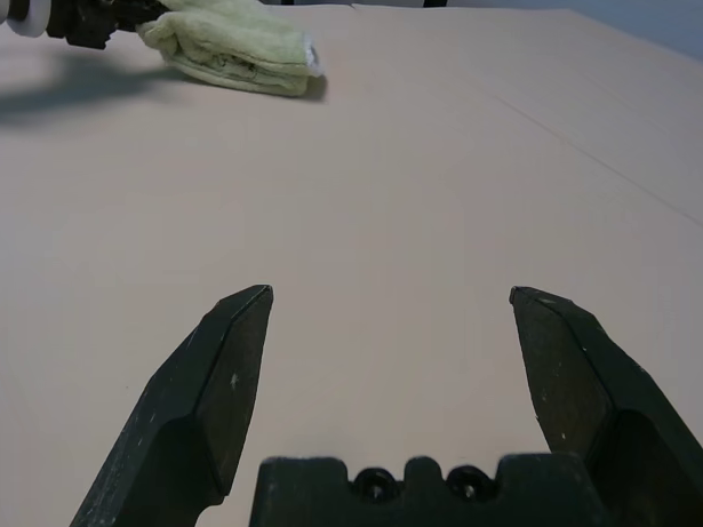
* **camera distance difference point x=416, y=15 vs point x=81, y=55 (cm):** 39.2
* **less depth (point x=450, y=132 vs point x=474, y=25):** point x=450, y=132
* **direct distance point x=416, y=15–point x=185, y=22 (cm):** 57.8
